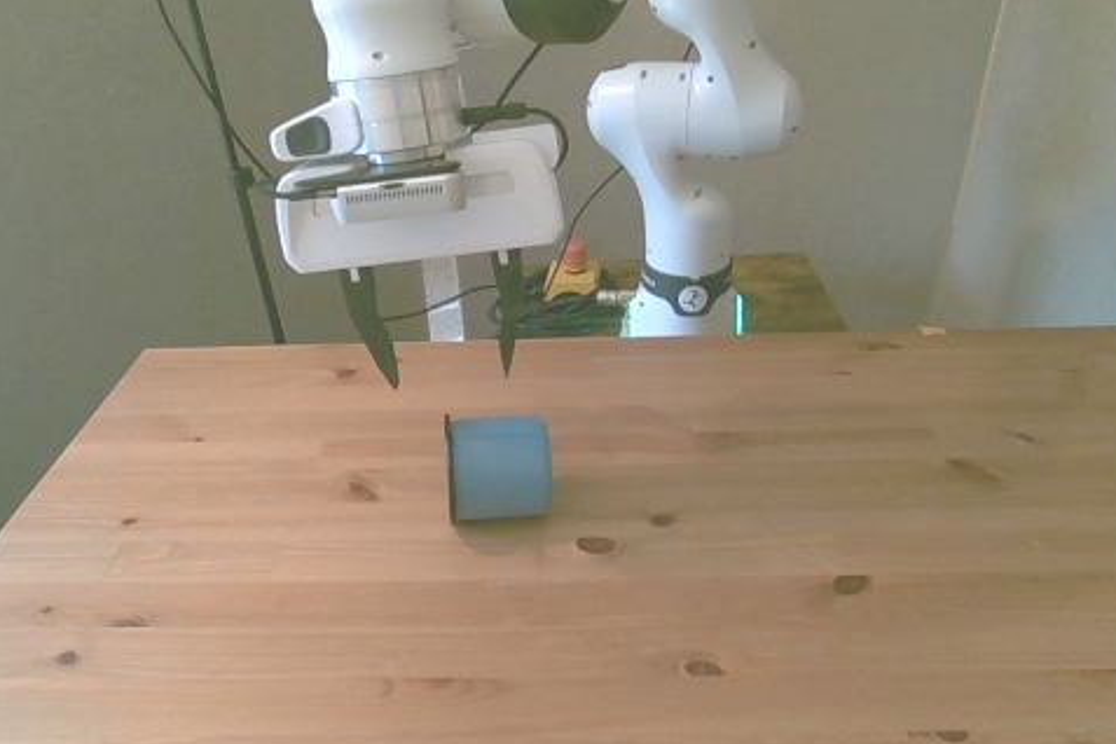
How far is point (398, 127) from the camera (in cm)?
57.7
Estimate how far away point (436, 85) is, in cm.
57.8
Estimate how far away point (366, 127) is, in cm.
57.9
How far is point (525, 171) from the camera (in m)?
0.610
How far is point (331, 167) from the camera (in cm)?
60.4
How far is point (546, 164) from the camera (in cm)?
60.9
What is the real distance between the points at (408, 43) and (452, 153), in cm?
7.5
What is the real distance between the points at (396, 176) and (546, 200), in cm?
10.3
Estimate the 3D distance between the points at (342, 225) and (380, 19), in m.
0.140
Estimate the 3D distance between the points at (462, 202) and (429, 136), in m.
0.052
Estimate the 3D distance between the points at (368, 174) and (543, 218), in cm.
12.2
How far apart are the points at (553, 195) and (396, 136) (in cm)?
11.1
